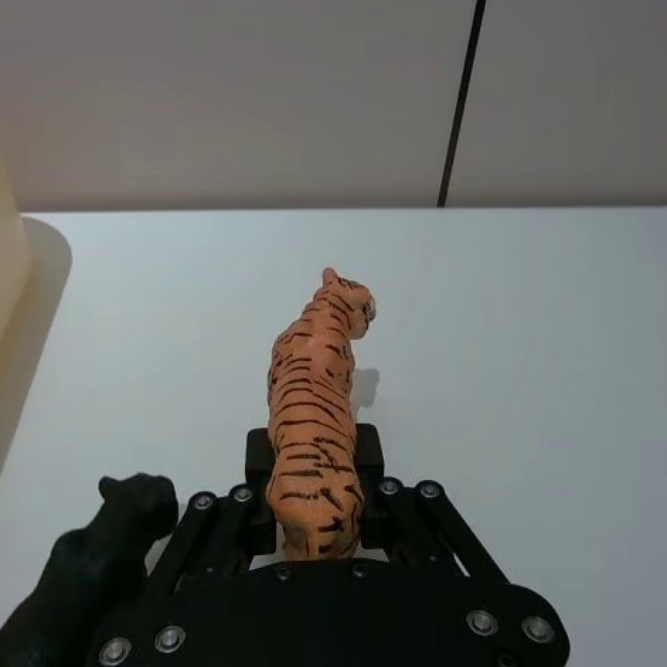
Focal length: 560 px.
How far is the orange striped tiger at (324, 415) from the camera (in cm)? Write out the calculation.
Physical size ~ 2.5 cm
Edge pixels: (268, 412), (355, 417)
Size in the image = sqrt((355 - 268)**2 + (417 - 412)**2) = 87 px
Distance = focal length * physical size / size in the image = 560 * 2.5 / 87 = 16.1 cm
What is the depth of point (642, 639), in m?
0.16
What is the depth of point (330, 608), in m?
0.10
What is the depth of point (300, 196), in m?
0.31
